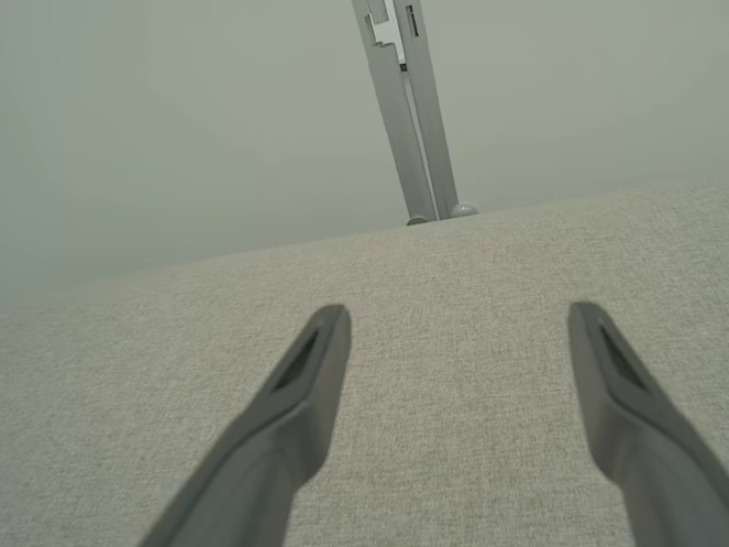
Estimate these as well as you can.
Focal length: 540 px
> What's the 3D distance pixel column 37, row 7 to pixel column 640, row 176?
Looks like 78.9 centimeters.
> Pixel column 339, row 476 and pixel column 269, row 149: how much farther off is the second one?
Approximately 50.7 centimeters.
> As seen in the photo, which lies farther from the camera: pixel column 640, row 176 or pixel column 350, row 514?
Probably pixel column 640, row 176.
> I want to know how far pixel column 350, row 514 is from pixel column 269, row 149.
It's about 60.1 centimeters.
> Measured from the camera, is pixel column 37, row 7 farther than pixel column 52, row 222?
no
